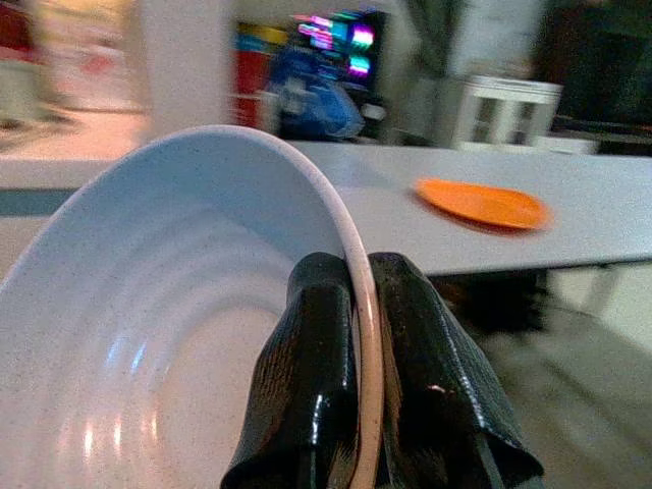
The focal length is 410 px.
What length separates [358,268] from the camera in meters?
0.08

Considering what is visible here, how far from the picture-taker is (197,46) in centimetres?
42.9

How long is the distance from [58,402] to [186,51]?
0.38 meters

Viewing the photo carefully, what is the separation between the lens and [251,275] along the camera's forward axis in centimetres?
14.5

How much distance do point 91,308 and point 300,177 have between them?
4.21 inches

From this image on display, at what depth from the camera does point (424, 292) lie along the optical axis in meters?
0.07

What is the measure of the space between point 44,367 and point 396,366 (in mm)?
143

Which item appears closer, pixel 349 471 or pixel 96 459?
pixel 349 471

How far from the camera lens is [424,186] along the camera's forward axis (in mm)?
800

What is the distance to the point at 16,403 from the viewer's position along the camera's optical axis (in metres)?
0.14

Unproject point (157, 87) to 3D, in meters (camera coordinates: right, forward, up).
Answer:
(-0.179, 0.434, 0.160)

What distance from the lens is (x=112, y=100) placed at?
73.3 centimetres

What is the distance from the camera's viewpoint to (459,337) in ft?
0.21

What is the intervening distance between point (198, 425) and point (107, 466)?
0.112ft

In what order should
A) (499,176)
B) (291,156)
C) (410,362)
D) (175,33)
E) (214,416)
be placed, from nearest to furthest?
(410,362), (291,156), (214,416), (175,33), (499,176)

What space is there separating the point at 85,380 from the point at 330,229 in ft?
0.39

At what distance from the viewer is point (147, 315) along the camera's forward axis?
157mm

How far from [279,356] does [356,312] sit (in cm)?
1.8

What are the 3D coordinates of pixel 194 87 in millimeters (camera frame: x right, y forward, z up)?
(-144, 444, 164)

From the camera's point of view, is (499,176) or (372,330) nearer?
(372,330)

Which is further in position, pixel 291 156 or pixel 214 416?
pixel 214 416

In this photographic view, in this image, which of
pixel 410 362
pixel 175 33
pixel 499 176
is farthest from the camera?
pixel 499 176

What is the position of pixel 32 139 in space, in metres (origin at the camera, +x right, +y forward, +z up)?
(-0.391, 0.543, 0.132)
